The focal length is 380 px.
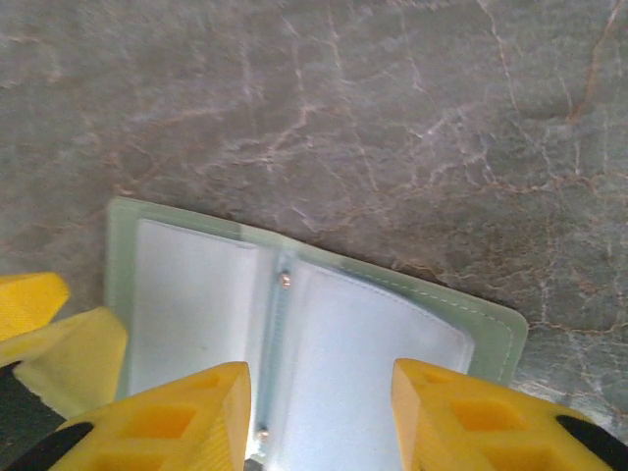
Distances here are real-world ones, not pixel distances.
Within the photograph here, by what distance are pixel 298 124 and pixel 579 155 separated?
83 millimetres

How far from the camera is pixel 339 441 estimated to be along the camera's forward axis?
14.4cm

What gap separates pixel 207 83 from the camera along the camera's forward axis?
14.5 centimetres

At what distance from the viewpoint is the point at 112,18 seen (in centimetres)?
16.2

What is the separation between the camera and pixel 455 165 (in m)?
0.11

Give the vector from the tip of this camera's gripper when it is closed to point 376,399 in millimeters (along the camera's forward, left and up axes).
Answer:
(40, -20, -23)

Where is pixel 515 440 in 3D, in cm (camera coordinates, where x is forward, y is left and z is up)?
(5.8, -3.0, -3.2)

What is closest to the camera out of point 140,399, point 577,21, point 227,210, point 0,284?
point 140,399

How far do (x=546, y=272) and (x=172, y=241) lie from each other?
141 mm

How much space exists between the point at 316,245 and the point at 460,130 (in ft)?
0.20

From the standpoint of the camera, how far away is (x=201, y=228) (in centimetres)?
16.0

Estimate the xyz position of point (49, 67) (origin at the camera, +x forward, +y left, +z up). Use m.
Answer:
(0.187, 0.132, 0.081)

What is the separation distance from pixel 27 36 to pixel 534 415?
0.839 ft

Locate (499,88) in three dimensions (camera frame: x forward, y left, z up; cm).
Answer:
(10.2, -4.9, 3.8)

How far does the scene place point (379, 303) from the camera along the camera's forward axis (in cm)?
12.8

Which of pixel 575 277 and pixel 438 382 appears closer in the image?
pixel 438 382

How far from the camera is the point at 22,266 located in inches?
9.22

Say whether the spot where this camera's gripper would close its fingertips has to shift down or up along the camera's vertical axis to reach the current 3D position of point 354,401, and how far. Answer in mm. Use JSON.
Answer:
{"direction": "down", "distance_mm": 25}

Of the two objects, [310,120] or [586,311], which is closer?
[586,311]

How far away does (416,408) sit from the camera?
0.07 metres

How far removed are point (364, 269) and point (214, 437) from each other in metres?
0.08

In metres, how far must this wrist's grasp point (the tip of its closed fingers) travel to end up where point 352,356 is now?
0.04

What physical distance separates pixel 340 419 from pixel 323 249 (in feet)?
0.21

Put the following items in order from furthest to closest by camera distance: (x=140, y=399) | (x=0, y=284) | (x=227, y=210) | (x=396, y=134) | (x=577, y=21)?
1. (x=0, y=284)
2. (x=227, y=210)
3. (x=396, y=134)
4. (x=577, y=21)
5. (x=140, y=399)

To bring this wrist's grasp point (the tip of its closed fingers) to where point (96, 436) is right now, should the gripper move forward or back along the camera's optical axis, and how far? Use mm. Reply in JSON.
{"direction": "back", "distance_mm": 32}

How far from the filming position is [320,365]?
143mm

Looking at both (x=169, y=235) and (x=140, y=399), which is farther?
(x=169, y=235)
